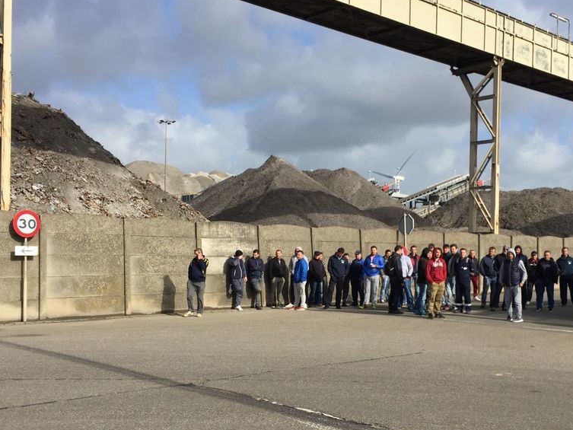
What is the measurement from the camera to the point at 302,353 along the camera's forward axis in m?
10.8

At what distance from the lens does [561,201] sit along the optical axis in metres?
74.6

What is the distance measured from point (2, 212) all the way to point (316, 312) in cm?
798

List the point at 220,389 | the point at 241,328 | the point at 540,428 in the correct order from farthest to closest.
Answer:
the point at 241,328, the point at 220,389, the point at 540,428

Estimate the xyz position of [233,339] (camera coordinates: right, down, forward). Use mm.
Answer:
(-912, 2167, 12688)

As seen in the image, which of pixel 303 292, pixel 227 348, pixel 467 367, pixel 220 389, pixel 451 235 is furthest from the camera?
pixel 451 235

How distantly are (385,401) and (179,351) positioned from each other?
4.51m

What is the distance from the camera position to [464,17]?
104 ft

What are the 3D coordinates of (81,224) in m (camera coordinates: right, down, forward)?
(-4.73, 0.23, 17.02)

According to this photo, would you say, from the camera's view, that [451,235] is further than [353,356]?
Yes

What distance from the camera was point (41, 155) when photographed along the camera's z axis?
111 ft

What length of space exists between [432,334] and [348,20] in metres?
18.4

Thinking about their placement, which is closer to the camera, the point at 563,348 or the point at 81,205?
the point at 563,348

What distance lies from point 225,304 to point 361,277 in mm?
3992

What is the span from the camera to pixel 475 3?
31778 millimetres

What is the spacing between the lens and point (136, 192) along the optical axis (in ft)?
116

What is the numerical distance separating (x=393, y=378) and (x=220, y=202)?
53.6 metres

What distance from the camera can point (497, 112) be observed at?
33.6 m

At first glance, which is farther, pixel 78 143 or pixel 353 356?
pixel 78 143

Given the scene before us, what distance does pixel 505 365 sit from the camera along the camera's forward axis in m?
9.66

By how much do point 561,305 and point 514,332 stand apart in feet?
28.1

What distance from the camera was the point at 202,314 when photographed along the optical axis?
18.2m

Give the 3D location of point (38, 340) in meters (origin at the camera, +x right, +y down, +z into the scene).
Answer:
(-4.15, 2.11, 12.41)
